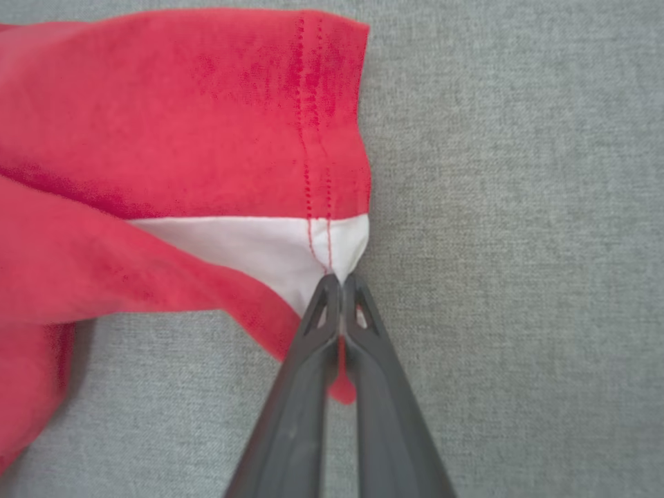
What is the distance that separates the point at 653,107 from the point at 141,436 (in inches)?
7.73

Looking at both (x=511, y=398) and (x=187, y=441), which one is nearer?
(x=511, y=398)

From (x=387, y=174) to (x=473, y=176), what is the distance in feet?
0.08

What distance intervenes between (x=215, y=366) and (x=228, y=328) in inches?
0.54

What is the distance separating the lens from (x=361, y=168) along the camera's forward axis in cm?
9.4

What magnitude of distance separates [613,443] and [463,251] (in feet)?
0.22

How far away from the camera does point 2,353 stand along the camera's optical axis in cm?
10.4

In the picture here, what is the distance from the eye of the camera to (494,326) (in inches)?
3.75

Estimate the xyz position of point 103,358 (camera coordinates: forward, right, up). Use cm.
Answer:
(12.5, -8.2, -3.9)

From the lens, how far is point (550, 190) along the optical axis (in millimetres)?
94

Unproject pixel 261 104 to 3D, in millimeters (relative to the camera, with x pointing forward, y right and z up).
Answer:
(94, -19, 40)

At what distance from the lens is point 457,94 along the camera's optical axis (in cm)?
10.2

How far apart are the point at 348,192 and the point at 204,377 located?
0.259ft

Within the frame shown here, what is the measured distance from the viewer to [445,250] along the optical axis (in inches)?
3.91

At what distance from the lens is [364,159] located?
9.5 cm

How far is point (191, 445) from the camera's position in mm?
117

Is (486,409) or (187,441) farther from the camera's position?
(187,441)

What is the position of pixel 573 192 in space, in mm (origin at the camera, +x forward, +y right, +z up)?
(93, 70, 16)

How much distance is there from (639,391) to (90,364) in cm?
17.7

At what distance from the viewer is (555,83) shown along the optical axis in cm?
9.7
